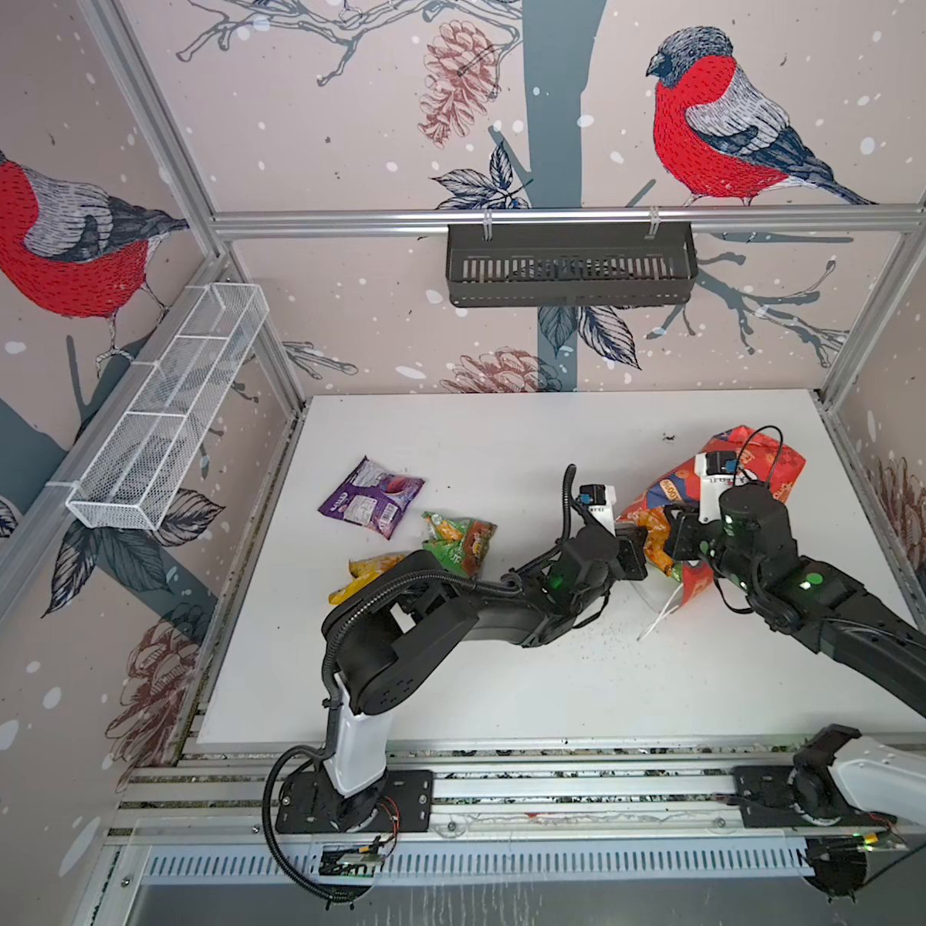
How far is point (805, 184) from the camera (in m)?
0.926
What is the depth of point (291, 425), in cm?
124.5
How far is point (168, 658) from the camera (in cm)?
85.4
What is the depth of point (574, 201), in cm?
95.5
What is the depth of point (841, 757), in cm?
63.7
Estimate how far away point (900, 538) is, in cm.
103.9
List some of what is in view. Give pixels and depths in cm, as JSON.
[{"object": "purple snack packet", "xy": [370, 497], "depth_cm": 101.5}, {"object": "aluminium mounting rail", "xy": [615, 791], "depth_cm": 75.9}, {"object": "white wire mesh shelf", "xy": [136, 468], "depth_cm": 72.0}]
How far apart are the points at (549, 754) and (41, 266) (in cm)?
89.5
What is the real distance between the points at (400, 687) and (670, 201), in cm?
85.2
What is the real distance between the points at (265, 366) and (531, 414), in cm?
56.4
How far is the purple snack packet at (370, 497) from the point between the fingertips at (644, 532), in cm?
49.0
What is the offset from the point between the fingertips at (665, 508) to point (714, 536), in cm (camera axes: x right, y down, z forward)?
3.0, 2.1, -12.6
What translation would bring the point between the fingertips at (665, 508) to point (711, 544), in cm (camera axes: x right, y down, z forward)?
2.6, 3.0, -13.0
